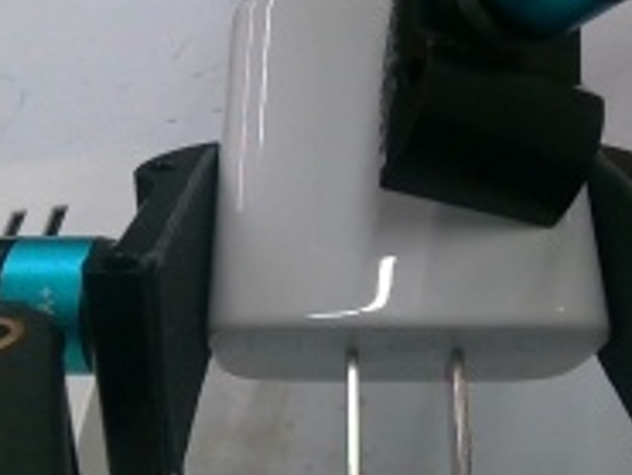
[INFO] more distant of the point at (380, 459) / the point at (473, 223): point at (380, 459)
[INFO] the point at (353, 56) depth (from camera) (inches): 3.6
[INFO] sensor-to-point at (616, 435) distance (inches): 7.0
[INFO] 3D distance between the point at (380, 459) and the point at (473, 223) (inches): 4.6
[INFO] the point at (25, 155) / the point at (353, 56) distance (inches): 9.6
[INFO] the point at (531, 46) distance from lens (inches): 3.8
[INFO] the point at (397, 418) depth (from camera) (inches): 7.5
[INFO] the point at (25, 155) observed depth (inches): 11.9
